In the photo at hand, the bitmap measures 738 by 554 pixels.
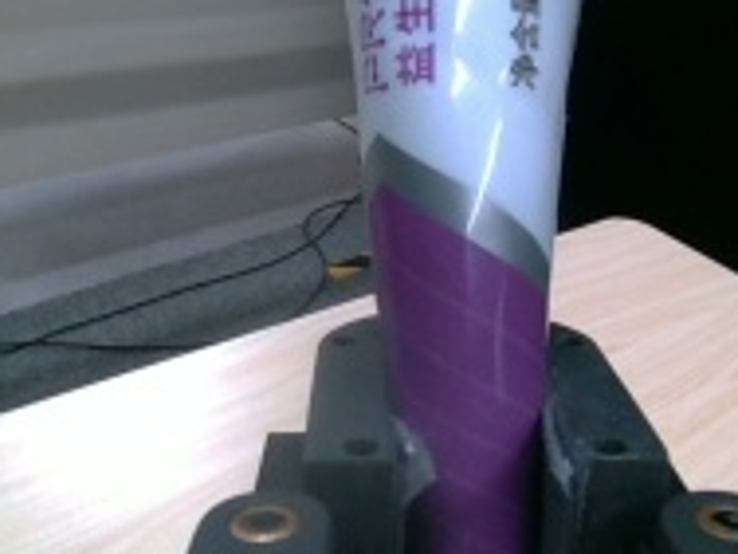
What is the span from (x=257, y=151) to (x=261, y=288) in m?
0.553

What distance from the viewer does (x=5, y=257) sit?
1.696 metres

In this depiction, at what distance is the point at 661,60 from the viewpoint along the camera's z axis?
110.8cm

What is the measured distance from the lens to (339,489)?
2.98 inches

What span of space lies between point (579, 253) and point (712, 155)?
58.2 cm

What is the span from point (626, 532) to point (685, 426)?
1.327 ft

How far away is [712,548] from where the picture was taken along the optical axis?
0.219ft

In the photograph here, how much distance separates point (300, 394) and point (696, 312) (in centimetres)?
27.4

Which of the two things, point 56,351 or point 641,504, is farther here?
point 56,351

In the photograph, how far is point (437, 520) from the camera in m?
0.086

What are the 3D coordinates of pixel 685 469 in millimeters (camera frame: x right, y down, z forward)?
(158, 97, 420)

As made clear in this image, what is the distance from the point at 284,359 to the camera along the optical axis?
0.459 metres

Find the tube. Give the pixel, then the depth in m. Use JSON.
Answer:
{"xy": [461, 257], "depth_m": 0.083}

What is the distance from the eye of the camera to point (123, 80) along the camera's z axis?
147.5cm

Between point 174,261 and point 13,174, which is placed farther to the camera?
point 174,261

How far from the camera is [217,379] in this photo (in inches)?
17.31

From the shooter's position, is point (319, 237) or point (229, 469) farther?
point (319, 237)

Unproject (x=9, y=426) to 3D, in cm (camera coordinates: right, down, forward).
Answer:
(-16.8, 7.0, 39.2)
